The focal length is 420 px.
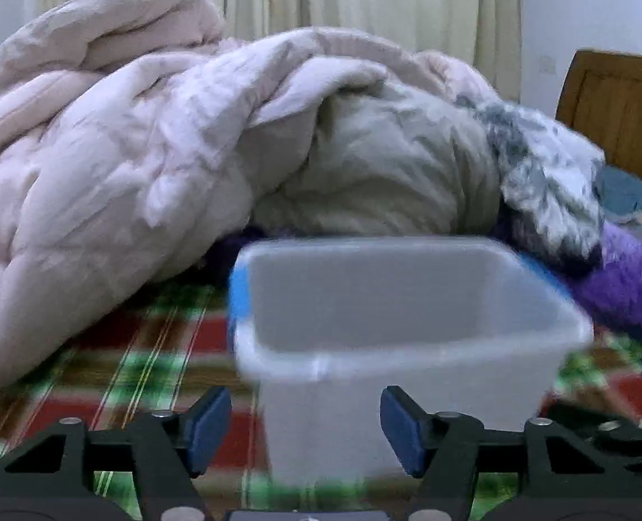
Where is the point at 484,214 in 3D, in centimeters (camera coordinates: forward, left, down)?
(67.6, -27.9, -8.2)

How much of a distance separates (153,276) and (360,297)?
0.291m

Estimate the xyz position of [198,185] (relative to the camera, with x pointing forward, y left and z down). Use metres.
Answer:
(0.475, 0.144, -0.091)

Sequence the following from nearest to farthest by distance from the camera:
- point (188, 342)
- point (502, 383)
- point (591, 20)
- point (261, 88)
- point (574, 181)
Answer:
point (502, 383)
point (188, 342)
point (261, 88)
point (574, 181)
point (591, 20)

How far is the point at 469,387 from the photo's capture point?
0.862 ft

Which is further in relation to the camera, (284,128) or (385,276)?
(284,128)

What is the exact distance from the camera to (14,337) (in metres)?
0.342

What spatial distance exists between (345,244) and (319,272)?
0.118ft

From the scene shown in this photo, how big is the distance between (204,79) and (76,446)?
52.8 centimetres

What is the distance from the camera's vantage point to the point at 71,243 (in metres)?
0.372

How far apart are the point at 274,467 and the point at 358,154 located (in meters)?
0.415

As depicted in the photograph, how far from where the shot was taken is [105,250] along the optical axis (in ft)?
1.327

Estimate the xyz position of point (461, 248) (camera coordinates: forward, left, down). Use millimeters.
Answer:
(405, -141, -14)

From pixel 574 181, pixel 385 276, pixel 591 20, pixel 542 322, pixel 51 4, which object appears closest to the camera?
pixel 542 322

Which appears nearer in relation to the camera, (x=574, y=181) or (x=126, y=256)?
(x=126, y=256)

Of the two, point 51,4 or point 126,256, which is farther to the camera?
point 51,4

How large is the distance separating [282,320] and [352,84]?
37.0cm

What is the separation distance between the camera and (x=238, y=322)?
0.258 m

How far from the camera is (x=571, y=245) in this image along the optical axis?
54.0cm

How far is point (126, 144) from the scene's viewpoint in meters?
0.426

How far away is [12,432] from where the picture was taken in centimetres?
30.4

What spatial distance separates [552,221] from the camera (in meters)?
0.568

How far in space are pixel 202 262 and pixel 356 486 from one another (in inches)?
15.64
